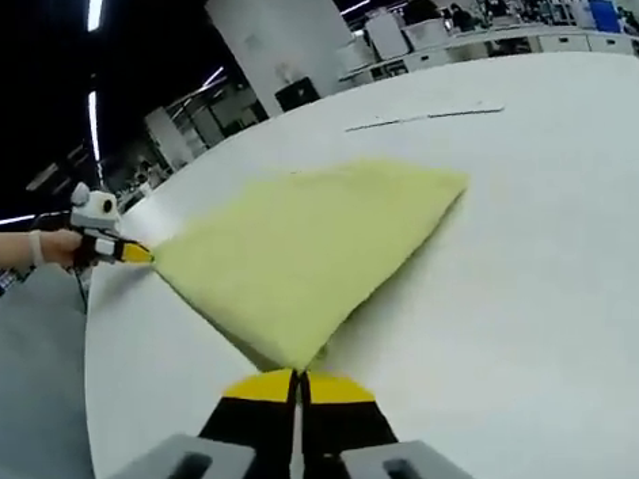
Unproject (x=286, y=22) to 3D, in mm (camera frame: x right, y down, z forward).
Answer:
(-277, -2217, 2297)

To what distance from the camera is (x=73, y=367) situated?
0.805ft

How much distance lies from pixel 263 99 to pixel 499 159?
338.1cm

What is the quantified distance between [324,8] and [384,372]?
3626mm

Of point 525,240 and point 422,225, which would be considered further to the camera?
point 422,225

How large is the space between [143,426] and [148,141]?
6173 mm

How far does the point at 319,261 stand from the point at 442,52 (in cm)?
226.9

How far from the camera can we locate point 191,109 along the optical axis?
5.133 meters

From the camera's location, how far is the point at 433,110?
0.403m

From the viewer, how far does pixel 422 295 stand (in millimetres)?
146

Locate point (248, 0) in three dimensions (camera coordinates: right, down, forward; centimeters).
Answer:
(-68.6, -257.6, 221.4)

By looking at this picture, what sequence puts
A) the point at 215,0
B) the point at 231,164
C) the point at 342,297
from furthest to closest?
the point at 215,0
the point at 231,164
the point at 342,297

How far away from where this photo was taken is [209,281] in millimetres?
249

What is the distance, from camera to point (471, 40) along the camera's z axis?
1.596 m

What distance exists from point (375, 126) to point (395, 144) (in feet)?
0.388

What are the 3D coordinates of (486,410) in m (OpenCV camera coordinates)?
(0.064, 0.064, 0.080)

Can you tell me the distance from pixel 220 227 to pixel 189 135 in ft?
19.761

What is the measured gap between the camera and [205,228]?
1.203 feet

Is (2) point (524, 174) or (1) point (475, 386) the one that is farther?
(2) point (524, 174)

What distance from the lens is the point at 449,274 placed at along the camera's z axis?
0.149 m

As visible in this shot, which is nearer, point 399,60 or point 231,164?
point 231,164

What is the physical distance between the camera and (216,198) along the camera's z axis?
1.761 ft

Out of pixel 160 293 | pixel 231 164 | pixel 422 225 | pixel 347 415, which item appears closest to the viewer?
pixel 347 415
